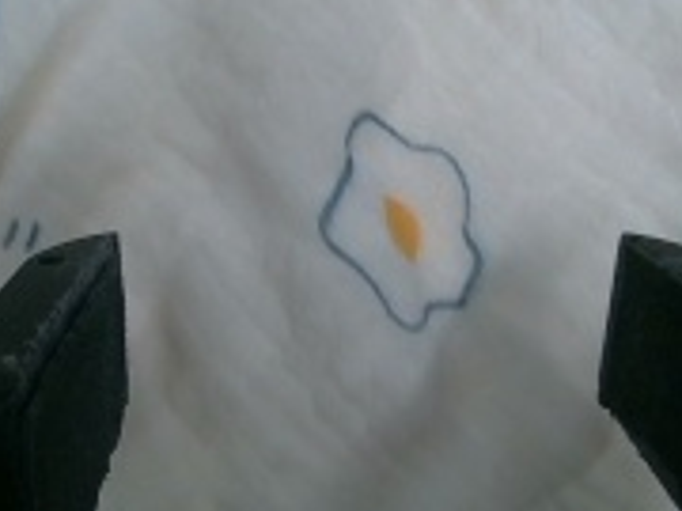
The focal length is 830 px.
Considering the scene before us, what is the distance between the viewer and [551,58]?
13.3cm

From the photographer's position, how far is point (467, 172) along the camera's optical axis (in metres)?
0.13

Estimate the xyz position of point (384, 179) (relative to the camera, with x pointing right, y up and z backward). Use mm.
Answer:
(7, 12, -131)

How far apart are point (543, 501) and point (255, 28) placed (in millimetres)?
86

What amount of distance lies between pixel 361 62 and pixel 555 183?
3.6cm

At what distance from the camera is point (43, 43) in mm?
129

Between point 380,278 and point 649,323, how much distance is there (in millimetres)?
47

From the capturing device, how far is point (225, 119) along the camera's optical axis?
0.13 meters

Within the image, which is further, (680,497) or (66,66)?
(66,66)

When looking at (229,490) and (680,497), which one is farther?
(229,490)

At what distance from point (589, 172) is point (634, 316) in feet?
0.14

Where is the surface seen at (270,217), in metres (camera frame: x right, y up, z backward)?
(-0.011, 0.006, -0.129)

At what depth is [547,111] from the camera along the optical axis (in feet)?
0.43

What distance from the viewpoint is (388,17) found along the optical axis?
13.6 cm

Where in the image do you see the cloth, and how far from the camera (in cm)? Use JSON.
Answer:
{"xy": [308, 70], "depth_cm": 13.3}

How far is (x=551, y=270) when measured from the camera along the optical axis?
129 millimetres

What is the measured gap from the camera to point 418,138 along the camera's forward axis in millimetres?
132
